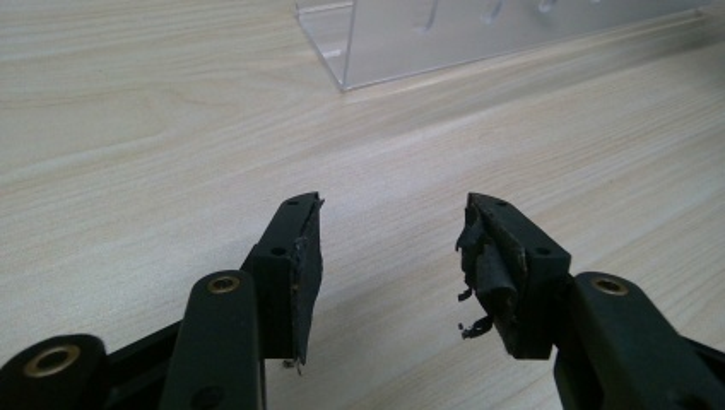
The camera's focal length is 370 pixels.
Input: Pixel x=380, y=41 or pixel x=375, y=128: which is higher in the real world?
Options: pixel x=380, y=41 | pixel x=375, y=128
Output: pixel x=380, y=41
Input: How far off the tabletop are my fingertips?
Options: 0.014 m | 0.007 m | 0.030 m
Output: 0.030 m
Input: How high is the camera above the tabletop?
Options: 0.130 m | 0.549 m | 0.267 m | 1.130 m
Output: 0.130 m
